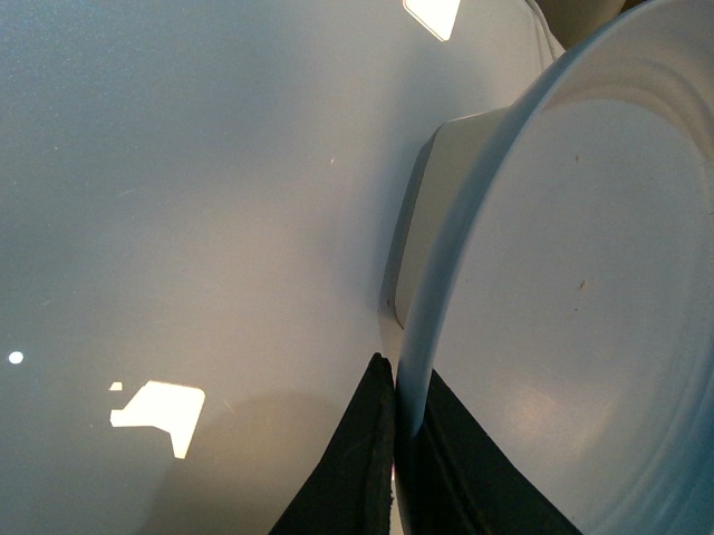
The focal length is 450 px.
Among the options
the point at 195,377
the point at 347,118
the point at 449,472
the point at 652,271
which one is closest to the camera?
the point at 449,472

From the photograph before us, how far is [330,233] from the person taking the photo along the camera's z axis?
407 millimetres

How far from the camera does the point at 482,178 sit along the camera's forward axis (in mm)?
83

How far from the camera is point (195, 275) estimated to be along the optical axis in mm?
343

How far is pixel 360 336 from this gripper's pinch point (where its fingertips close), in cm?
33.3

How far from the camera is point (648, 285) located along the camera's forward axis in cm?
16.3

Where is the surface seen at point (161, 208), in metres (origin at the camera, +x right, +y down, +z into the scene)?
(-0.144, -0.048, 0.327)

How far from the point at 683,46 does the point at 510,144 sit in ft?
0.272

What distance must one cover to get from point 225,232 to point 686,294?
0.299 metres

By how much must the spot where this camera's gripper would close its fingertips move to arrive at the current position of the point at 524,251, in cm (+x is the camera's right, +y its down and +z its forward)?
(3.8, -2.8, 2.3)

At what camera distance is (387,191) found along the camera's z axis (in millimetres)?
440

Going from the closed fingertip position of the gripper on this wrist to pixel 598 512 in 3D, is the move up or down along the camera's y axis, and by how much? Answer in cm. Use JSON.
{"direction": "down", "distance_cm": 6.9}

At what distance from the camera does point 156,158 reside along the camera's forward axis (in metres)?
0.322

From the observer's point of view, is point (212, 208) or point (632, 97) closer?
point (632, 97)

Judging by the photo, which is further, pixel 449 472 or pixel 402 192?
pixel 402 192

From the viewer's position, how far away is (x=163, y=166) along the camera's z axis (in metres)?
0.326

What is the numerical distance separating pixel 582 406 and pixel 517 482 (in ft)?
0.356

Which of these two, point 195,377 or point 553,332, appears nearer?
point 553,332

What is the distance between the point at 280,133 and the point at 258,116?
0.074 feet

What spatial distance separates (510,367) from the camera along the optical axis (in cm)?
13.0

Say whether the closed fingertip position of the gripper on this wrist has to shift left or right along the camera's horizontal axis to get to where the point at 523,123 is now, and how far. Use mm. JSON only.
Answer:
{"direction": "right", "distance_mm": 23}

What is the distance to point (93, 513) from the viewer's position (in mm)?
309

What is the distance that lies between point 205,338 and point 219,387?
0.042 metres

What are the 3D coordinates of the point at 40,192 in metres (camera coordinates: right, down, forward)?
(-0.203, -0.052, 0.283)

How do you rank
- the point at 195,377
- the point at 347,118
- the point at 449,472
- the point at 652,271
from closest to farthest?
the point at 449,472
the point at 652,271
the point at 195,377
the point at 347,118

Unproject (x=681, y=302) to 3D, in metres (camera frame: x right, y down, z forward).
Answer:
(0.131, 0.012, 0.177)

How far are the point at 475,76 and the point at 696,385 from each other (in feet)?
1.359
